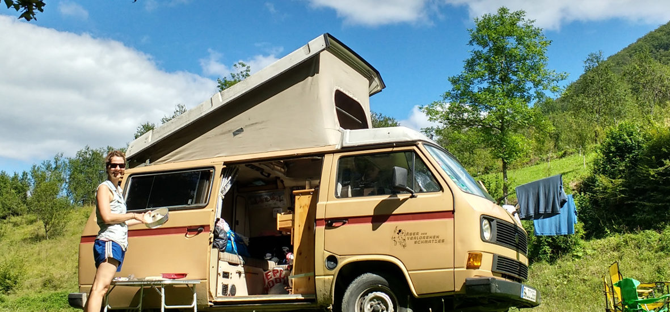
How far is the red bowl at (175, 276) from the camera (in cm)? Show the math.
Endpoints: (161, 276), (186, 276)
Physical size ≈ 32.8 cm
Apparent size = 186 − 161 = 25 px
Focal length ≈ 520 px
Distance = focal length × physical size ÷ apparent size = 520 × 32.8 ÷ 25 = 682.2 cm
